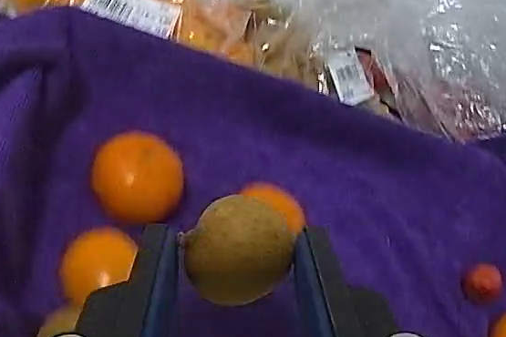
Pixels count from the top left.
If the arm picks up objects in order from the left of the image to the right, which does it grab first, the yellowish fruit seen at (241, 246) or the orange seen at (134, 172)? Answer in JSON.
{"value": "the orange"}

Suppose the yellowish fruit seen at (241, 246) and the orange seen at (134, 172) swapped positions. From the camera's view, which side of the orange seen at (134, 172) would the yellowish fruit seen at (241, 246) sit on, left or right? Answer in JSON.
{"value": "left"}

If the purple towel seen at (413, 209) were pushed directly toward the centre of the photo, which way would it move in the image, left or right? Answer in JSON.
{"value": "left"}

